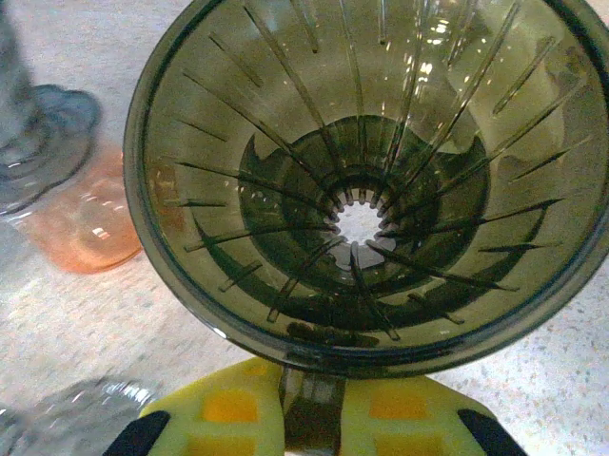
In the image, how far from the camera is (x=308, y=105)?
135 millimetres

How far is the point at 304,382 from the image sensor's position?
7.5 cm

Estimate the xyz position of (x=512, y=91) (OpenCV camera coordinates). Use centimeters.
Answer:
(5.7, -3.9, 10.3)

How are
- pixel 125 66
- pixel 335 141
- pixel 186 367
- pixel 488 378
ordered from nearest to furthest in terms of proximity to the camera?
pixel 335 141 → pixel 488 378 → pixel 186 367 → pixel 125 66

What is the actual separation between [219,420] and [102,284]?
10.03 inches

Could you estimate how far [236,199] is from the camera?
0.401 feet

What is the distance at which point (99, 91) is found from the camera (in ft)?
1.230

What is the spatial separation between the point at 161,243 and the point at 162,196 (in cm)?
1.7

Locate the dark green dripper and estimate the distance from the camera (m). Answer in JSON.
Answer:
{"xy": [362, 180], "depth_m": 0.163}

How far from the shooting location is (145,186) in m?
0.084

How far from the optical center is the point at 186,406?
0.213 ft

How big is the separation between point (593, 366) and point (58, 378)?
33.6 cm

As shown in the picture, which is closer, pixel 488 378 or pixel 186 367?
pixel 488 378

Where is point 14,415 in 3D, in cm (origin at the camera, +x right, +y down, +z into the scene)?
(-19.4, 12.3, 24.6)

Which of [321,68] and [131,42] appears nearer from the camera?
[321,68]

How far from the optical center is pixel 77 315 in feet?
0.888

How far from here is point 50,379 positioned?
25.3 cm

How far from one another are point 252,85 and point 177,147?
3.6cm
